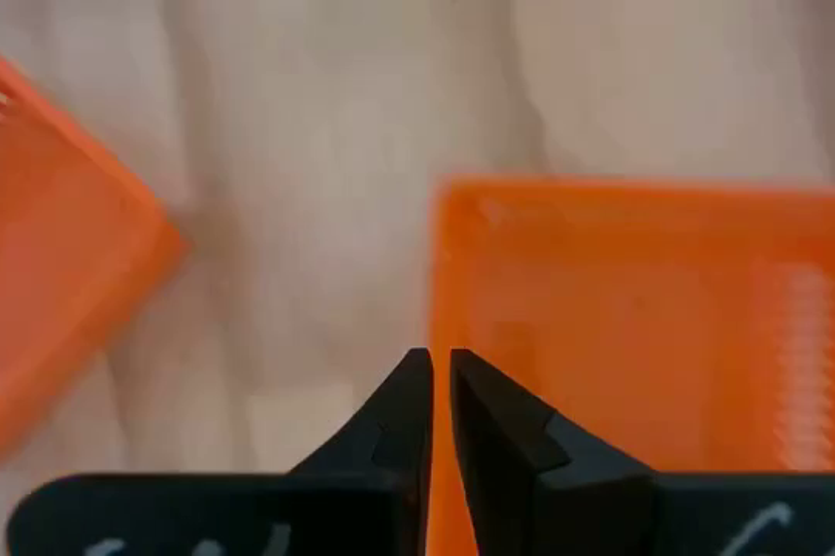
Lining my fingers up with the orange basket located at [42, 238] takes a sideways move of 0.151 m left.
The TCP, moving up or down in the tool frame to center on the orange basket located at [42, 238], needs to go 0.003 m up.
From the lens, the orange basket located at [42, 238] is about 0.195 m away.
